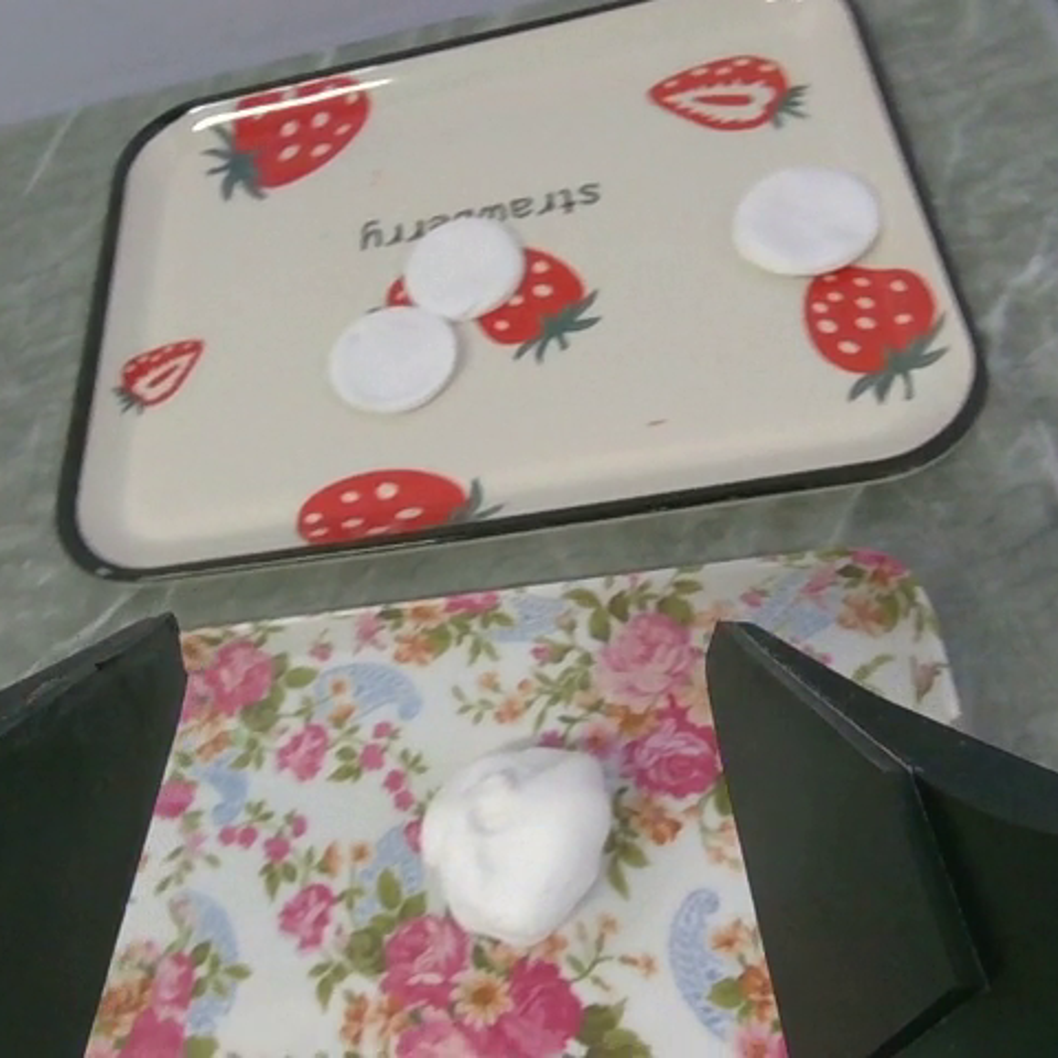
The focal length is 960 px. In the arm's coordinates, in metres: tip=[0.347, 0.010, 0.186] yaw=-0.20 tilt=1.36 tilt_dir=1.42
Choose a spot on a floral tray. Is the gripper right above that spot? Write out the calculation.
Floral tray: pixel (292, 957)
Where the gripper would land: (582, 824)
Gap right in the image ≈ -0.098 m
Gap up in the image ≈ -0.033 m
Image right, in the arm's axes = (cos(yaw), sin(yaw)) = (cos(-0.20), sin(-0.20)) = (0.980, -0.199)
Image up, in the arm's axes = (-sin(yaw), cos(yaw)) = (0.199, 0.980)
Move = gap right * image right + gap up * image up = -0.098 * (0.980, -0.199) + (-0.033) * (0.199, 0.980) = (-0.103, -0.013) m
New position = tip + move = (0.347, 0.010) + (-0.103, -0.013) = (0.244, -0.003) m
Distance to move = sqrt((-0.103)^2 + (-0.013)^2) = 0.104 m
Lined up (within 0.02 m)? 0.104 >= 0.02, so no
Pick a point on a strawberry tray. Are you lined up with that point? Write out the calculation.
Strawberry tray: pixel (675, 375)
Where the gripper would land: (582, 824)
Gap right in the image ≈ 0.041 m
Gap up in the image ≈ 0.170 m
Image right, in the arm's axes = (cos(yaw), sin(yaw)) = (cos(-0.20), sin(-0.20)) = (0.980, -0.199)
Image up, in the arm's axes = (-sin(yaw), cos(yaw)) = (0.199, 0.980)
Move = gap right * image right + gap up * image up = 0.041 * (0.980, -0.199) + 0.170 * (0.199, 0.980) = (0.074, 0.158) m
New position = tip + move = (0.347, 0.010) + (0.074, 0.158) = (0.421, 0.168) m
Distance to move = sqrt(0.074^2 + 0.158^2) = 0.174 m
Lined up (within 0.02 m)? 0.174 >= 0.02, so no
